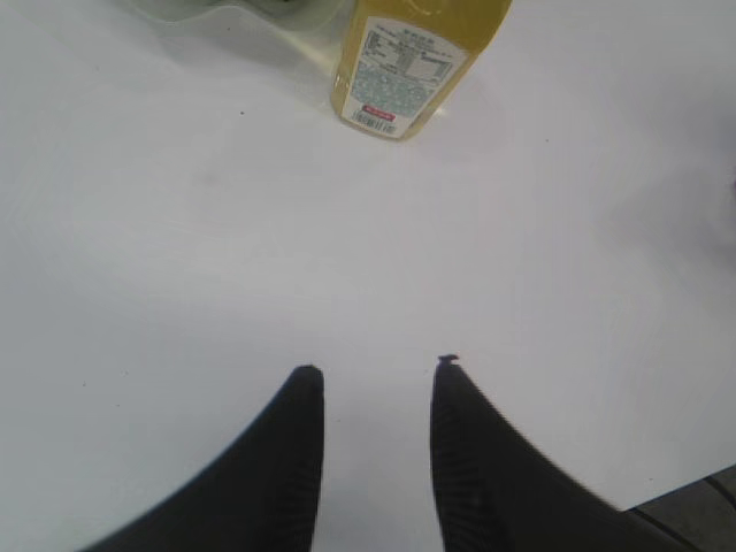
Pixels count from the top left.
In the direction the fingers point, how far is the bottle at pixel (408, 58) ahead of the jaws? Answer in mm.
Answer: 153 millimeters
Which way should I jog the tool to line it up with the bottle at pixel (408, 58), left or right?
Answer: right
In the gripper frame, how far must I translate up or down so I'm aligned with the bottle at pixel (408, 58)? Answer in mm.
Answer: 66 millimeters up
